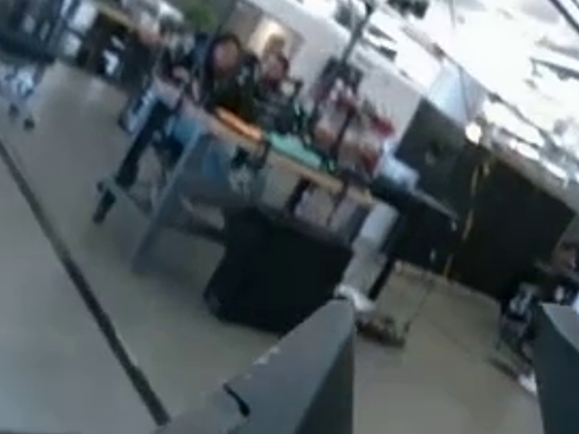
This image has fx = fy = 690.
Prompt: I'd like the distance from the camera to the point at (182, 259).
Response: Around 393.3 cm

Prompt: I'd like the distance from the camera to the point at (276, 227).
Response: Around 332.1 cm

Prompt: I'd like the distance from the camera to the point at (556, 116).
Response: Around 447.0 cm

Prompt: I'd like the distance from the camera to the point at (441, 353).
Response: Around 431.3 cm

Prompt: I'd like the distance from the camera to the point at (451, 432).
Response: Around 322.0 cm

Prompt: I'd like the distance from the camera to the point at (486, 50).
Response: Around 452.1 cm

